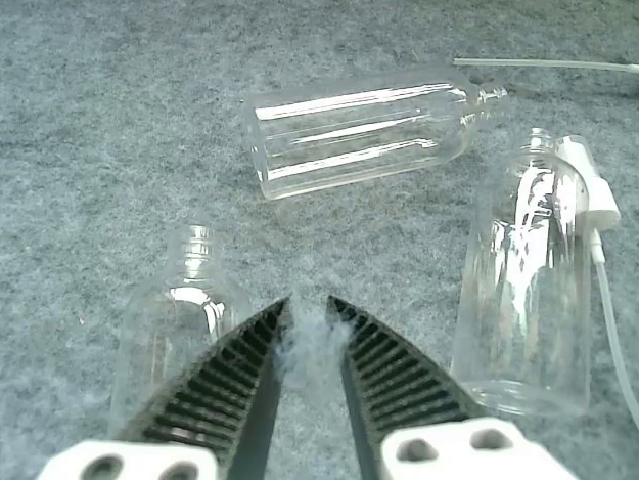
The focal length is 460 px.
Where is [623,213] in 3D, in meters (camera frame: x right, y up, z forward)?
(0.139, 0.012, 0.211)

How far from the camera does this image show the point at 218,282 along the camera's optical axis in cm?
18.5

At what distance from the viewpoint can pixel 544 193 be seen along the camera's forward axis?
0.175 meters

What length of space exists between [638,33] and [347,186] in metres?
0.210

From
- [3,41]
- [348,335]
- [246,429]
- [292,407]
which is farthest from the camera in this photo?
[3,41]

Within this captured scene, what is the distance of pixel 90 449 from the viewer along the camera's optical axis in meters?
0.075

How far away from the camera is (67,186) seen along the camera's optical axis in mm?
201

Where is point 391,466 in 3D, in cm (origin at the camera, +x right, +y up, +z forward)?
(1.1, -3.5, 7.2)

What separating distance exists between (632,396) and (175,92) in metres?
0.237

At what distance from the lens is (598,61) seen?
0.256 m

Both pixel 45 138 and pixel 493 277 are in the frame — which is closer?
pixel 493 277

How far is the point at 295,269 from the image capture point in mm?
189

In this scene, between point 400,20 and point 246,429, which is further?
point 400,20

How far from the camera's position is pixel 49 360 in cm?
16.8

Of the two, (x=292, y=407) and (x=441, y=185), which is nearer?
(x=292, y=407)

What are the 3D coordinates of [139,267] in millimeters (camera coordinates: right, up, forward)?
(-72, -11, 186)

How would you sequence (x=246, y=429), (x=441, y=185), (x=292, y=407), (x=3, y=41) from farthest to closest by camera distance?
(x=3, y=41), (x=441, y=185), (x=292, y=407), (x=246, y=429)

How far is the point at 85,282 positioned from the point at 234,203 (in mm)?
67

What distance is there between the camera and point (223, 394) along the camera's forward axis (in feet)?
0.306

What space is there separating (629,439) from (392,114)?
151 millimetres

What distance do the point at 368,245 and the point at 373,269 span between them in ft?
0.038

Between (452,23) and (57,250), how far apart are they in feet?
0.768

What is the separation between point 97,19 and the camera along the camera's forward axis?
249 millimetres
